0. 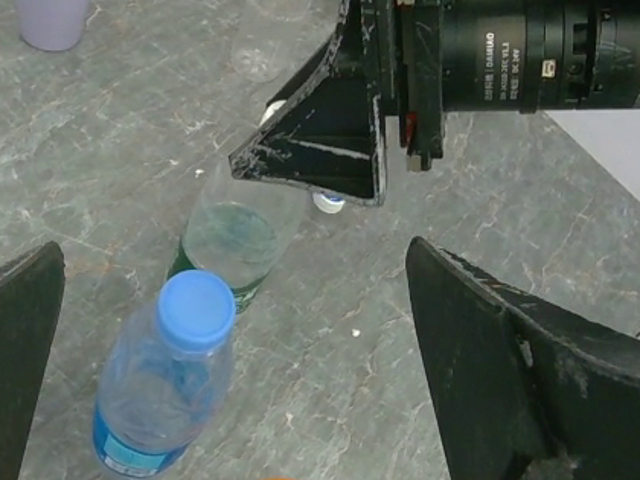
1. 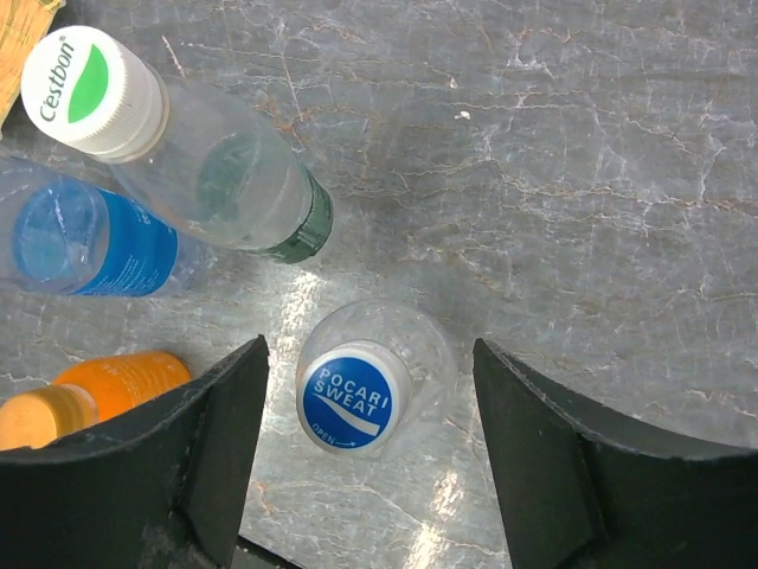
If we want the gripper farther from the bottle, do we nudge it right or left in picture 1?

right

